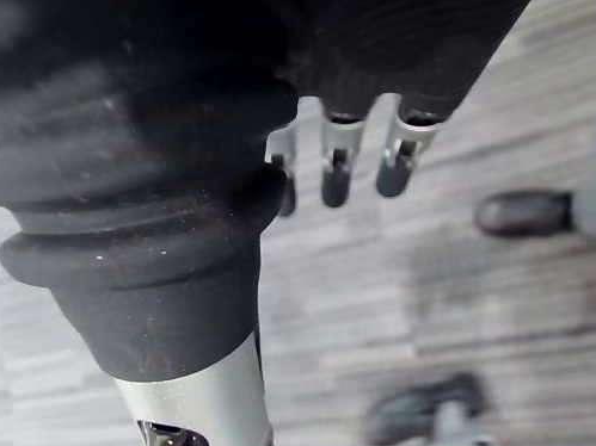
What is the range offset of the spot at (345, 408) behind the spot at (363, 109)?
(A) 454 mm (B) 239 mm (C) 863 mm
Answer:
A
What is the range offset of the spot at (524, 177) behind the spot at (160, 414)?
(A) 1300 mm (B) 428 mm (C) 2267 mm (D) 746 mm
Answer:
B
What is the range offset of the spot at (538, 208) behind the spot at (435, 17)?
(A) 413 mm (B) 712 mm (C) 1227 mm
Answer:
A
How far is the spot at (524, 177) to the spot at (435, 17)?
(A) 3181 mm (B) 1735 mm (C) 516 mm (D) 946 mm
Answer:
C
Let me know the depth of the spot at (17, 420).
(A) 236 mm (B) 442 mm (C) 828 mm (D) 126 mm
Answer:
C
